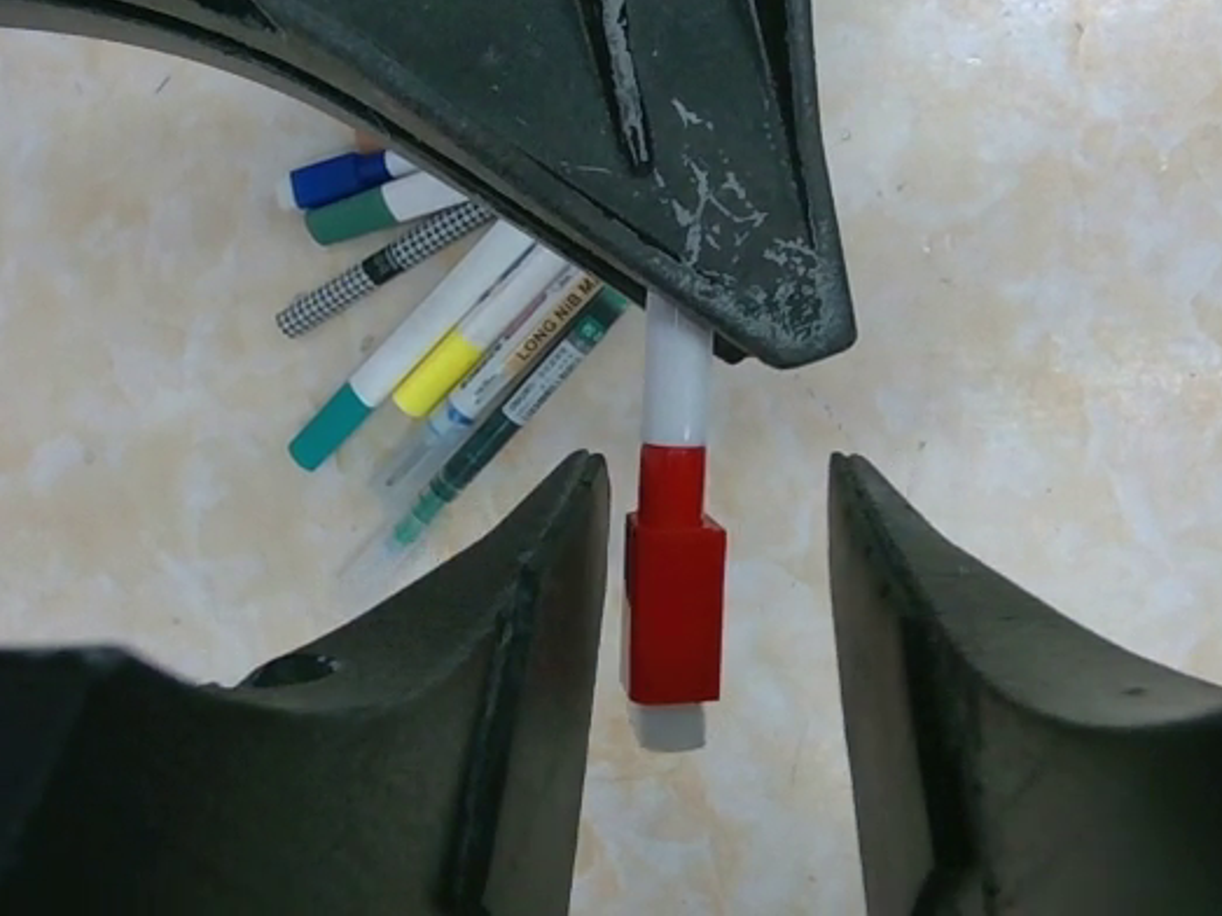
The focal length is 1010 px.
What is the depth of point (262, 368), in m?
0.332
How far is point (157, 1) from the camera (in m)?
0.102
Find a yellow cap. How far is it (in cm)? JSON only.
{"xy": [449, 361], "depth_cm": 31.0}
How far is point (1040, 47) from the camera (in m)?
0.292
